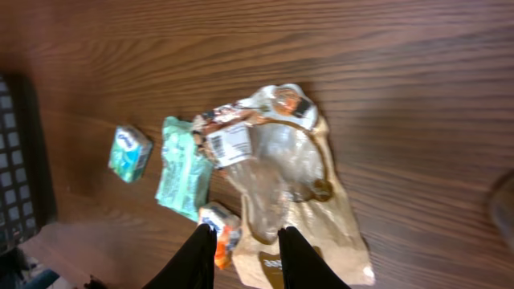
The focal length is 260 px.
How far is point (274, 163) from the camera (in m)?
0.276
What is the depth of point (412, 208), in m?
0.235
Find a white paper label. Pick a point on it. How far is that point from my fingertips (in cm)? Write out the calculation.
Where the fingertips would meet: pixel (254, 239), depth ≈ 9.5 cm
White paper label: pixel (229, 140), depth ≈ 27.5 cm
Forward = object depth - fingertip depth = 27.5 - 9.5 = 18.0 cm
Right of the fingertips ≈ -2.7 cm
Down from the fingertips ≈ -3.7 cm
Distance = √(forward² + right² + down²) = √(18.0² + (-2.7)² + (-3.7)²) = 18.6 cm
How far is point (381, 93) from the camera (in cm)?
22.9
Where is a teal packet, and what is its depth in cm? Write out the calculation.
Location: (181, 195)
Edge pixels: (180, 214), (190, 123)
Span in pixels = √((190 - 180)² + (214 - 123)²) = 92 px
Physical span ≈ 11.8 cm
Distance = focal length × physical span / span in pixels = 260 × 11.8 / 92 = 33.3 cm
